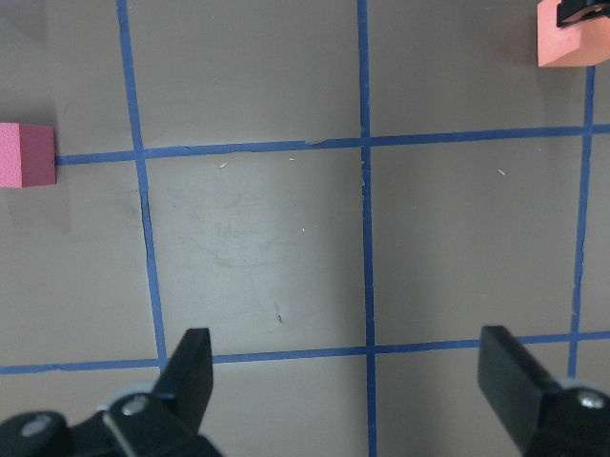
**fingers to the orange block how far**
About 15.2 inches.

